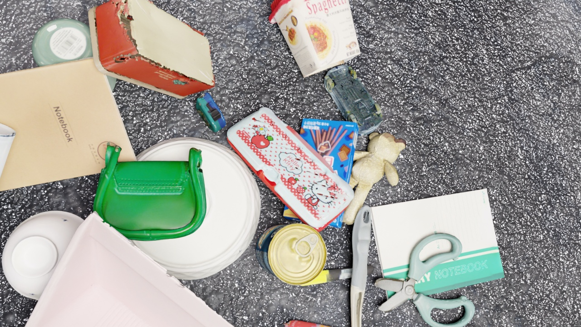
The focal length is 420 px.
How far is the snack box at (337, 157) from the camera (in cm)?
62.1
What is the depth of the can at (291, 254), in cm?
56.7
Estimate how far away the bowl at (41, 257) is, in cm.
52.8
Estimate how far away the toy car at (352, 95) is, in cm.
66.6
